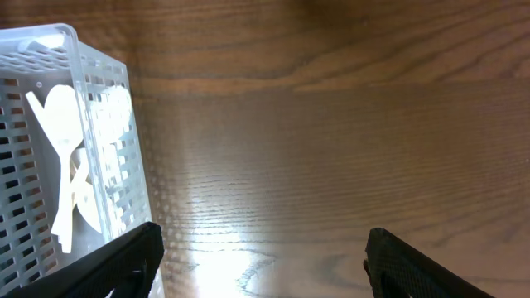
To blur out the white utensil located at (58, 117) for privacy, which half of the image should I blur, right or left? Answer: left
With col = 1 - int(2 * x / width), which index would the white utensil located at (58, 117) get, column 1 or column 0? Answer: column 1
